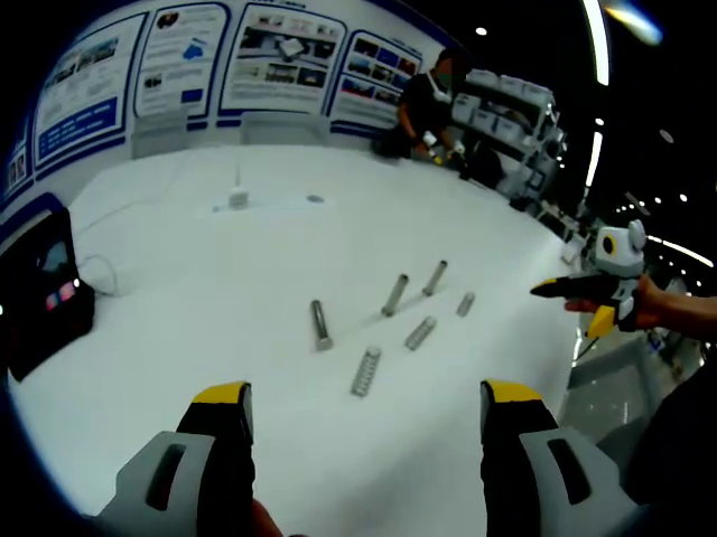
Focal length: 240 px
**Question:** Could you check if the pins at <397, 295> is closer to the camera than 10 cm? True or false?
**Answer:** False

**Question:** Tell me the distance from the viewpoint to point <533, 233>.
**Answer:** ~95.3 cm

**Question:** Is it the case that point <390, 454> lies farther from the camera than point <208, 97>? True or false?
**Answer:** False

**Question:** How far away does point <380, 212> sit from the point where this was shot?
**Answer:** ~52.5 cm

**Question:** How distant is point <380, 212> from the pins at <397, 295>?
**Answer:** ~31.0 cm

